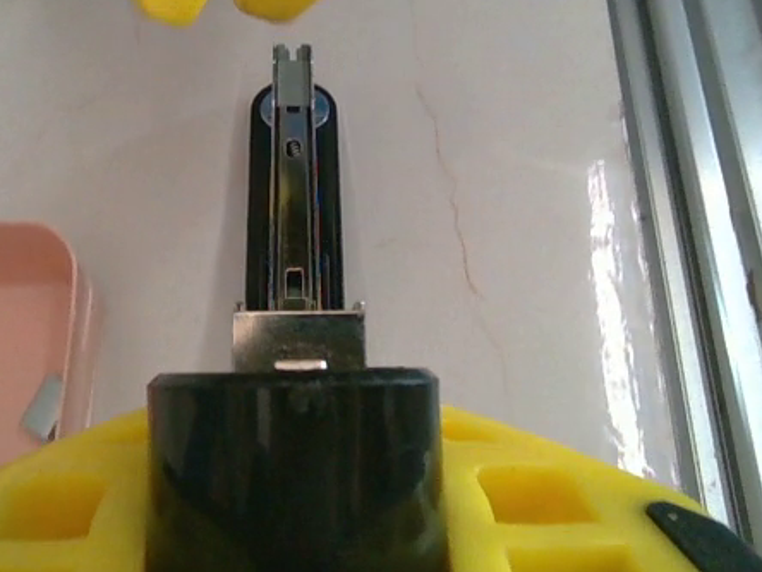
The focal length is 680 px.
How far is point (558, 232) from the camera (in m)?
0.260
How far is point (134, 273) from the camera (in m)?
0.268
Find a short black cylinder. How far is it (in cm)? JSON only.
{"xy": [297, 480], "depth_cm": 6.3}
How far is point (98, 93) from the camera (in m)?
0.310
